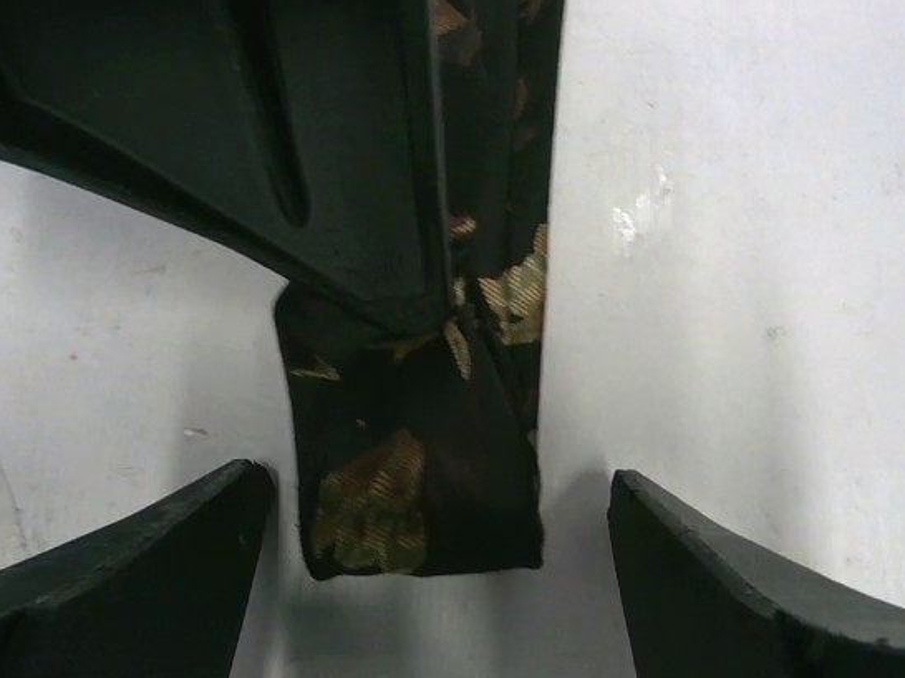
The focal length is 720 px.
Measured left/right from the fingertips, the fabric at [416, 403] sits 0.4 cm left.
Along the tool axis, the fabric at [416, 403] sits beyond the tool tip by 1.4 cm.
